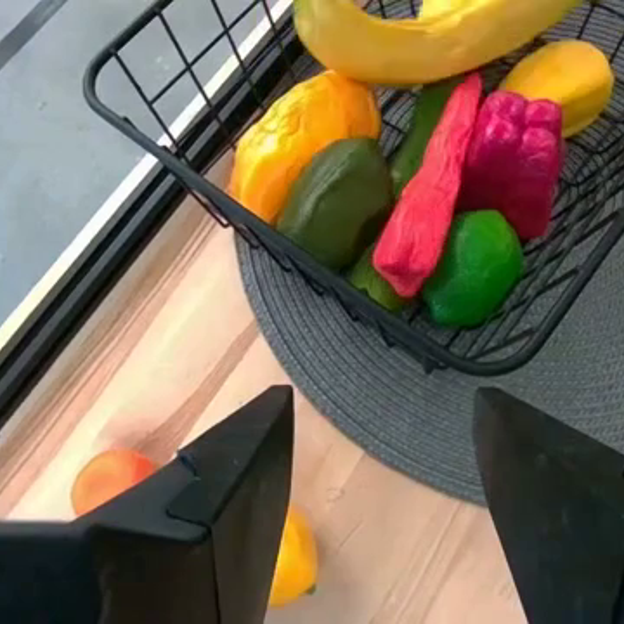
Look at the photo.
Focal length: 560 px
whats the distance gripper tips -> the red pepper at pixel (415,234)
Round it. Answer: 17 cm
how do i move the hand so it points straight at the orange-yellow fruit at pixel (118,468), left/right and up/down
Round it. Answer: left by 12 cm / down by 11 cm
How far is the orange-yellow fruit at pixel (118,468) in front of your fingers, counting only the direction they point? Round it. Answer: 14 cm
